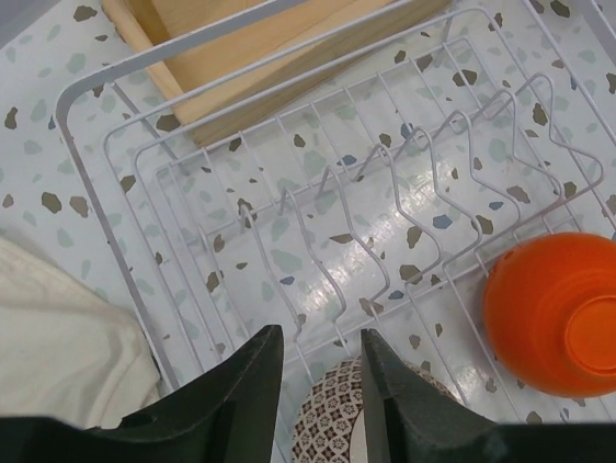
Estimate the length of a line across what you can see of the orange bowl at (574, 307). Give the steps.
Real size ~ 10.3 cm
Edge pixels: (574, 233), (574, 396)
Size in the image = 396 - 233 = 163 px
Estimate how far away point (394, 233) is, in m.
0.342
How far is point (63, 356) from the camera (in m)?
0.289
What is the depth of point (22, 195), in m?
0.339
